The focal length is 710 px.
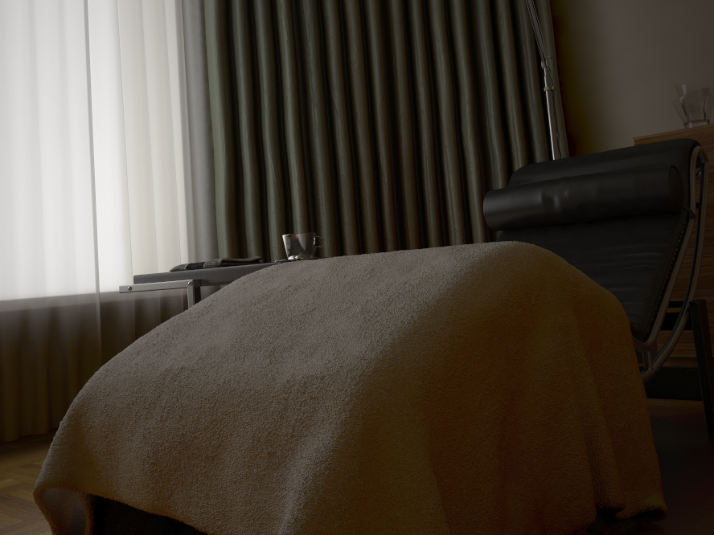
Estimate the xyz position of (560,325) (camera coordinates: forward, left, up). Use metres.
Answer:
(1.13, -0.32, -0.09)

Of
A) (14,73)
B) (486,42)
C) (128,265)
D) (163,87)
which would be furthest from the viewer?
(486,42)

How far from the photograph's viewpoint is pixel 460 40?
3.01m

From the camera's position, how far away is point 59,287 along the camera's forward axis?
2.47m

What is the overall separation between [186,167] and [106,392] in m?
1.91

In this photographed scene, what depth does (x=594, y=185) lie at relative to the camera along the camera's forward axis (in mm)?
1955

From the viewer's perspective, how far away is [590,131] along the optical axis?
3.17 m

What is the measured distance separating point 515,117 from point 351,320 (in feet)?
7.38

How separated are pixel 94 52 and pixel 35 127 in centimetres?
41

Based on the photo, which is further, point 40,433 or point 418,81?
point 418,81

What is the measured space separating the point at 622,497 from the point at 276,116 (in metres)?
2.16

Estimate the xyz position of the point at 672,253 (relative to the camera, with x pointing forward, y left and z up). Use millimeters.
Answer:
(1778, -793, 35)

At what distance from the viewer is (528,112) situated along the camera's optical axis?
3027 millimetres

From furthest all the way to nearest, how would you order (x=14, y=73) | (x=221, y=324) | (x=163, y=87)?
1. (x=163, y=87)
2. (x=14, y=73)
3. (x=221, y=324)

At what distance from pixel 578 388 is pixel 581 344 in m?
0.07

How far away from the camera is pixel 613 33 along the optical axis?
10.1ft

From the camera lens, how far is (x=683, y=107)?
8.50 ft

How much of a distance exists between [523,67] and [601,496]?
2.30m

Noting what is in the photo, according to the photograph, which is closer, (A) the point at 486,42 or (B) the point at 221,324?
(B) the point at 221,324

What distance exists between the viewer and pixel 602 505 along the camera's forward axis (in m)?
1.12

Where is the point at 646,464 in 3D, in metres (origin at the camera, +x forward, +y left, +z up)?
(1.30, -0.51, -0.35)

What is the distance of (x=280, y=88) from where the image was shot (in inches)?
117

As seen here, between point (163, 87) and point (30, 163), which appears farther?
point (163, 87)
